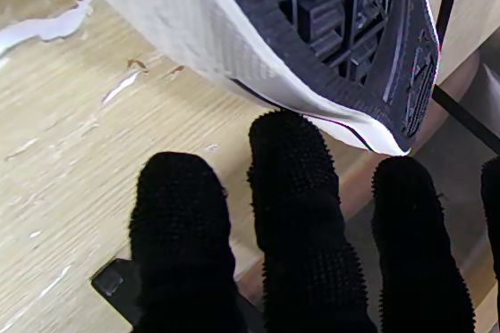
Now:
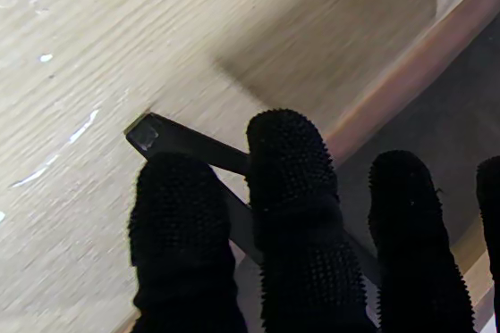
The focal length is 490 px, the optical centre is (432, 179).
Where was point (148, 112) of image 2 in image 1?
[113, 259]
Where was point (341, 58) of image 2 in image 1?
hidden
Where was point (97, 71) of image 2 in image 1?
[77, 235]
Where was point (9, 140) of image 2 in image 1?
out of view
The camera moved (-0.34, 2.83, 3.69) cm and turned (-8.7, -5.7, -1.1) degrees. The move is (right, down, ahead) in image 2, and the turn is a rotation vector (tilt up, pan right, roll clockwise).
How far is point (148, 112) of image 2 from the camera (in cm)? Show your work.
In image 1: (113, 259)
Lens distortion: small
With the camera's turn undone = (113, 259) rotated by (8.7, 5.7, 1.1) degrees = (181, 176)
Shift in y = 176 − 112 = 64 px
Pixels from centre = 176 − 179 = -3 px
Depth = (focal length × move down − pixels from centre × move ahead) / shift = (490 × 2.83 − (-3) × 3.69) / 64 = (1386.7 − (-11.07)) / 64 = 1397.77 / 64 = 21.8 cm
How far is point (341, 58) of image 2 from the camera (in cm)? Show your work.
In image 1: hidden, so can't triangulate
Depth ≈ 34.8 cm
